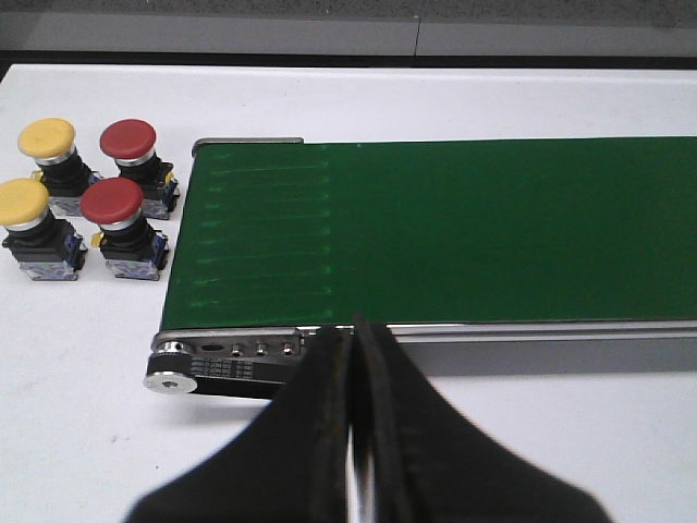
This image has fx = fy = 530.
Q: Find the distance between the yellow cap near (49, 136) and the green conveyor belt near (502, 229). [inches] Roughly is fine. Just the number.
A: 13
Q: What's the z-distance of the green conveyor belt near (502, 229) from the camera (inches)? Roughly is fine. Just the number.
A: 13
